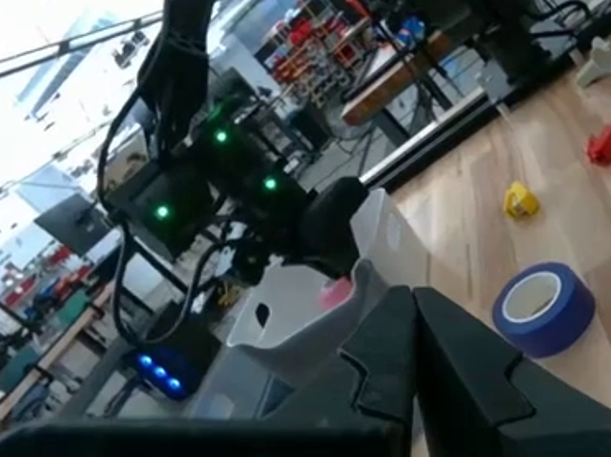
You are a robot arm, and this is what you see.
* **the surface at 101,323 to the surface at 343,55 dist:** 289 centimetres.
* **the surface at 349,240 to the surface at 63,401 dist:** 360 centimetres.
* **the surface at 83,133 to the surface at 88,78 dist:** 55 centimetres.
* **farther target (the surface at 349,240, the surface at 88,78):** The surface at 88,78.
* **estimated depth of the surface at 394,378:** 7 centimetres.
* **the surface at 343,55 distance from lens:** 465 centimetres.
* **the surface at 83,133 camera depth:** 491 centimetres.
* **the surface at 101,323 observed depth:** 382 centimetres.
